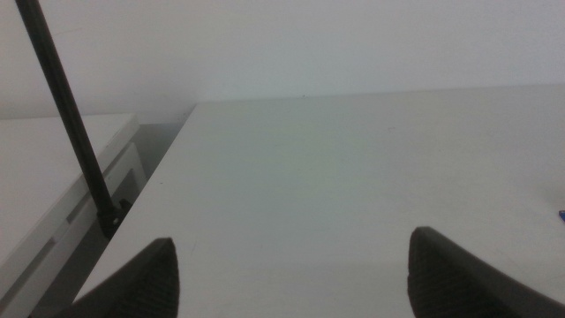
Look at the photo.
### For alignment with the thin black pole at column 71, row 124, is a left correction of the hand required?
yes

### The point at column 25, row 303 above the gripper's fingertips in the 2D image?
No.

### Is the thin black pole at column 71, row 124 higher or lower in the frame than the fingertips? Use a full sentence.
In the frame, the thin black pole at column 71, row 124 appears higher than the fingertips.

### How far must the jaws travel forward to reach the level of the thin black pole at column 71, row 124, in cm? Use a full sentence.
The remaining forward travel before the fingers are even with the thin black pole at column 71, row 124 is 31.3 cm.

